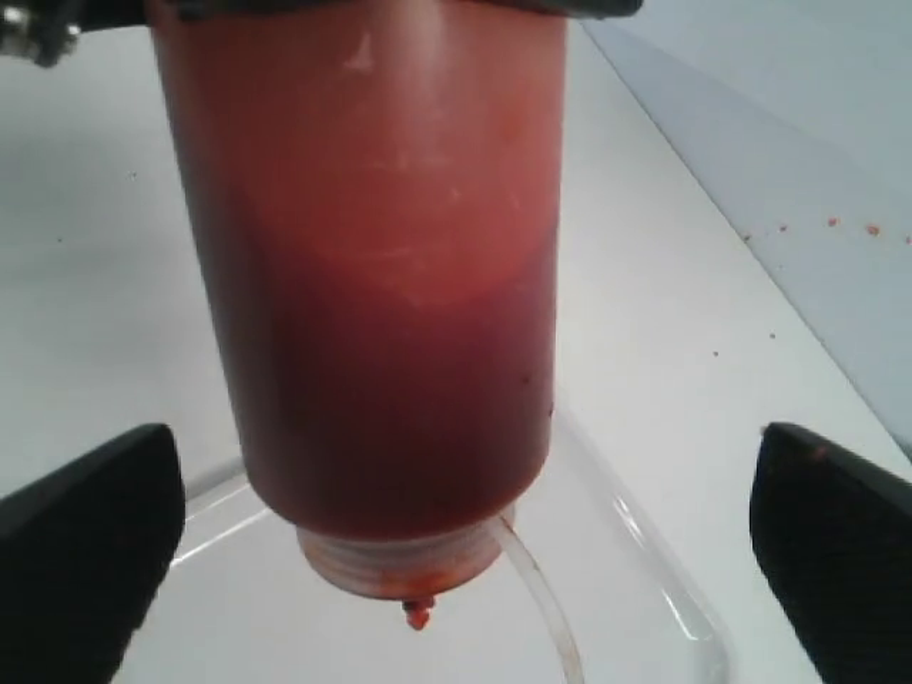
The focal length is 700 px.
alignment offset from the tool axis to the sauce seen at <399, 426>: 0.9 centimeters left, 2.5 centimeters up
